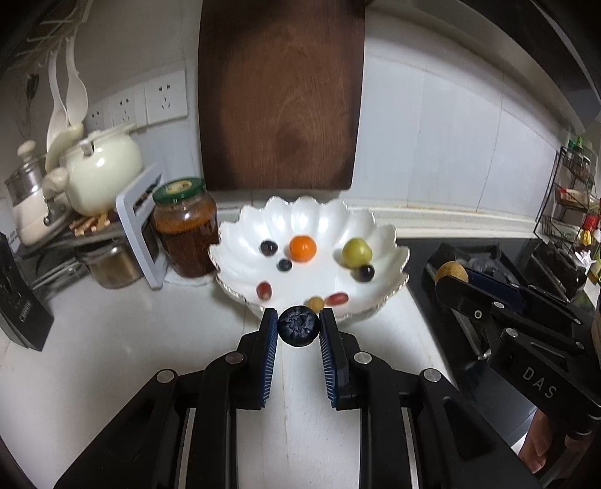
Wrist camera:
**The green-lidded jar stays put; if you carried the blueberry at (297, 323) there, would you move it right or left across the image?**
left

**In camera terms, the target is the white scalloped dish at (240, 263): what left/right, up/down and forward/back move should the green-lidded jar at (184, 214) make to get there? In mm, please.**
67 millimetres to the right, 68 millimetres down, 65 millimetres forward

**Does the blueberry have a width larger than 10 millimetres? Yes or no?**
yes

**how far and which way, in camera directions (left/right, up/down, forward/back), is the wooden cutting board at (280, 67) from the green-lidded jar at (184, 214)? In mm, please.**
129 millimetres to the right, 235 millimetres up, 18 millimetres back

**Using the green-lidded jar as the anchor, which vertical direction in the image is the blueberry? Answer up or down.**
down

